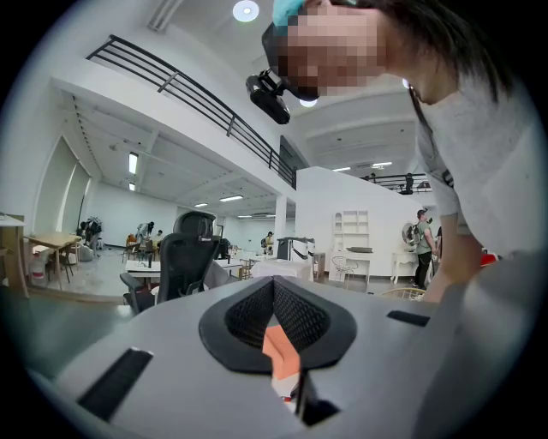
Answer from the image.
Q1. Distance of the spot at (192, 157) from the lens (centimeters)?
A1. I'd estimate 228 centimeters.

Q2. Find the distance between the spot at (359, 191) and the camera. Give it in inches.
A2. Estimated at 130 inches.

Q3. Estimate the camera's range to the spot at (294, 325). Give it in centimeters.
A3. About 8 centimeters from the camera.

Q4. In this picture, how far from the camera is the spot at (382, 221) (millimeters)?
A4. I'd say 2834 millimeters.

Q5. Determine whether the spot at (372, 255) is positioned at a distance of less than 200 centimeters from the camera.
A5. No.

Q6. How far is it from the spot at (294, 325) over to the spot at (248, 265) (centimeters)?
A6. The distance is about 324 centimeters.

